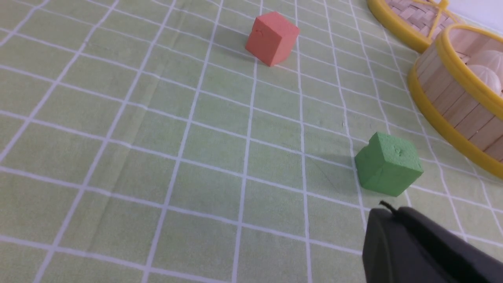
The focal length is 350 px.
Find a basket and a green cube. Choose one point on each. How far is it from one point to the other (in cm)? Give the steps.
Basket: pixel (451, 102), depth: about 37.6 cm
Green cube: pixel (388, 169), depth: about 27.3 cm
Offset in the image plane: about 12.3 cm
Depth offset = 37.6 - 27.3 = 10.3 cm
Straight-line distance = sqrt(offset in the image plane^2 + depth offset^2) = sqrt(12.3^2 + 10.3^2) = 16.0 cm
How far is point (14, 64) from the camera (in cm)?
25.0
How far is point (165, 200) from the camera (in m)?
0.22
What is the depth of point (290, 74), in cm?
36.4
